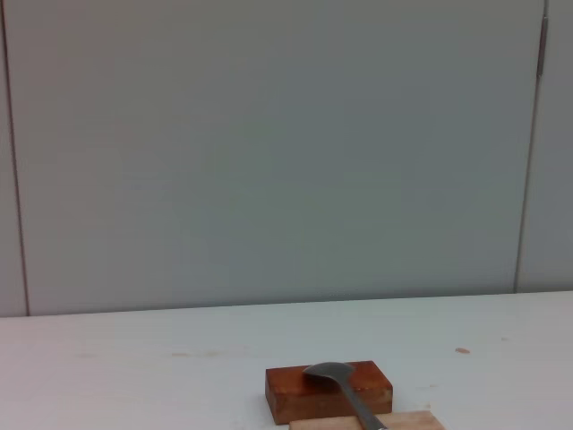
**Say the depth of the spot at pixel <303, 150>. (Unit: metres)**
0.420 m

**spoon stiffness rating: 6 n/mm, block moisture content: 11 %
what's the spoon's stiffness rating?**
6 n/mm

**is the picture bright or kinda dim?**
kinda dim

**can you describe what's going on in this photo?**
a dark spoon is resting on a reddish-brown block, with its handle running down over a lighter wooden piece at the bottom edge. they're on a white surface with a few small marks, and plain grey panels stand behind it.

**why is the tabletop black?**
it's not black, it's white

